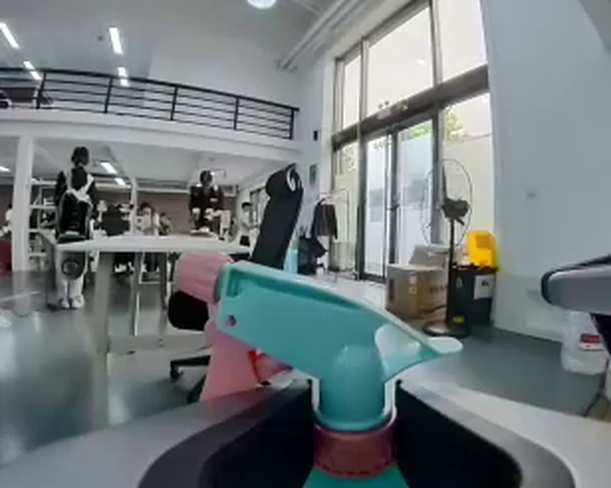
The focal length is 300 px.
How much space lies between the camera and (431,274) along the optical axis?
2699mm

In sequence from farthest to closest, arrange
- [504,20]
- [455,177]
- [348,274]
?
[348,274], [455,177], [504,20]

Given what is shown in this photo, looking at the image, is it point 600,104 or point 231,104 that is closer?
point 600,104

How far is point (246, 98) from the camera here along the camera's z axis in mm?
5827

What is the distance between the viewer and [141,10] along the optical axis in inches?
185.94

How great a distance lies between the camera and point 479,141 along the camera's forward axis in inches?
114.49

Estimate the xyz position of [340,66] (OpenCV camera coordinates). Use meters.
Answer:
(0.610, -3.545, 5.438)

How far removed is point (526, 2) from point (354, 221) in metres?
3.806

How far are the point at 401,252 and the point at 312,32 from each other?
4.379 m

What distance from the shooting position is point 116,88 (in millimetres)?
4853

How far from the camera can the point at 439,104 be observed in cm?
329.9

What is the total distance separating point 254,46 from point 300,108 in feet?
5.476

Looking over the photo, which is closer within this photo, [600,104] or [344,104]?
[600,104]

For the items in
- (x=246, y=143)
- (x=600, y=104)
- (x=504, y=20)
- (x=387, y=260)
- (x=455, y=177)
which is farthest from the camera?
(x=246, y=143)

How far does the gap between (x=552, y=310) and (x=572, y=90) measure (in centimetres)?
185.2

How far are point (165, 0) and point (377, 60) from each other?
4365 millimetres

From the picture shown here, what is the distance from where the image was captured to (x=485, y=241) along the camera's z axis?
2.521 m

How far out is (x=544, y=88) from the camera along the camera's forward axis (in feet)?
6.344

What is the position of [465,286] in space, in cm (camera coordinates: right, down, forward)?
(141.5, 38.8, 242.1)

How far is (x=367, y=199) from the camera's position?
471.7 centimetres

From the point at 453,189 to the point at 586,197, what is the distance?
1596 mm

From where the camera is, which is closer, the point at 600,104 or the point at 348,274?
the point at 600,104

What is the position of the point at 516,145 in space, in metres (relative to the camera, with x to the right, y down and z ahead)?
(1.879, -0.905, 2.226)
